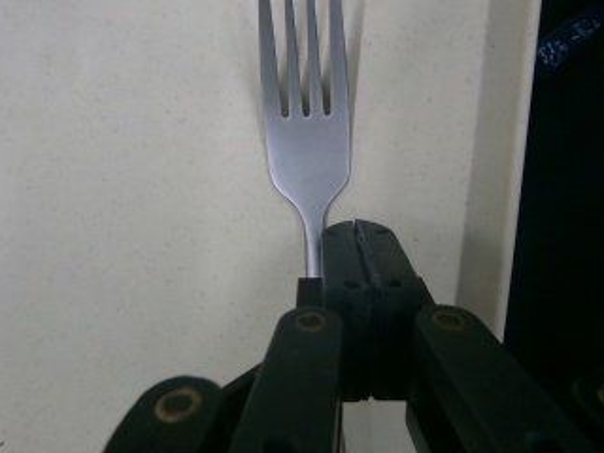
The depth of the point at (x=184, y=131) is 12.0 centimetres.
From where the picture was taken, the point at (x=497, y=204) is about 10.6 centimetres away.
In this image, the depth of the point at (x=202, y=34) is roughly 12.0 centimetres.
The range from the camera to the steel fork at (x=304, y=121) is 11.7 centimetres.
Along the camera's viewing axis, the point at (x=191, y=174) is 11.9 centimetres out.
In the real scene, the steel fork at (x=304, y=121) and the point at (x=202, y=34) are separated by 3.9 centimetres, point to point.
The point at (x=489, y=308) has a depth from the camera of 10.4 centimetres.
The 3D distance between the point at (x=489, y=308) and the point at (x=191, y=174) comes to 9.0 centimetres.
